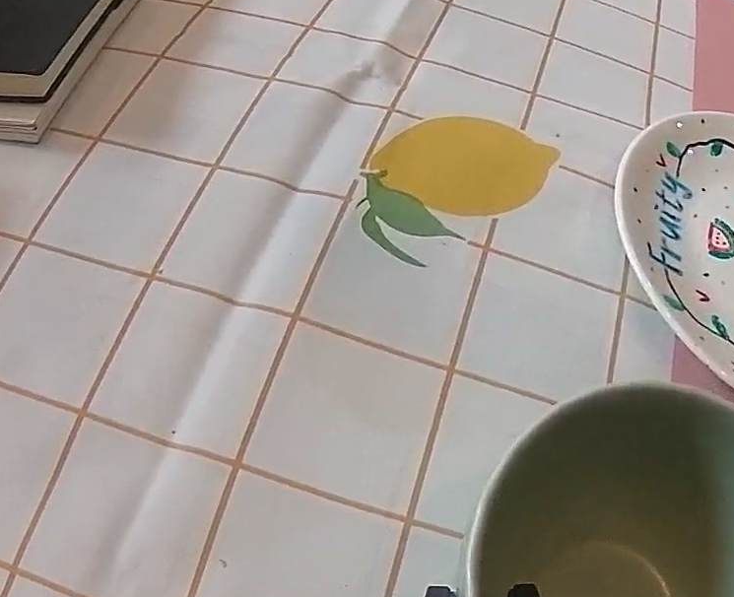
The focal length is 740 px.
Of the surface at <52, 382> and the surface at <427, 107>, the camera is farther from the surface at <427, 107>.
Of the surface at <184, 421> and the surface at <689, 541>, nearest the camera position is the surface at <689, 541>.
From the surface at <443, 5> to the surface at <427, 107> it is 0.075 m.
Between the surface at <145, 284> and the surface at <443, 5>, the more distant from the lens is the surface at <443, 5>.
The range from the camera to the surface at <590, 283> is 0.242 m.
